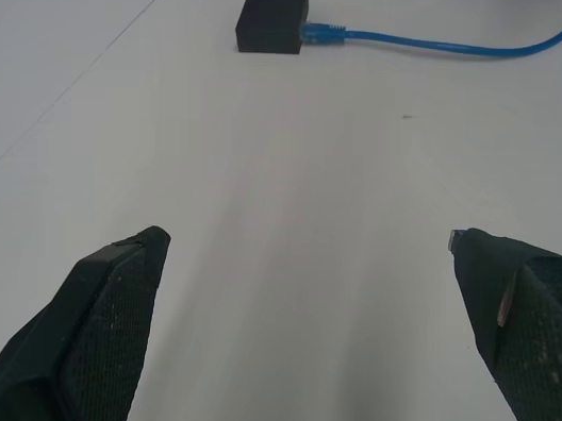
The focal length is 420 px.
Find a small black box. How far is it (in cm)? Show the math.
Position in the image: (274, 10)
Edges: (240, 18), (304, 20)
Size in the image = √((304 - 240)² + (20 - 18)²) = 64 px
True size ≈ 4.3 cm
Depth = focal length × true size / size in the image = 420 × 4.3 / 64 = 28.2 cm
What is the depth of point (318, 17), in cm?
28.9
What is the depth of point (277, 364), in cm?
16.3
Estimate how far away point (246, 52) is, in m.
0.280
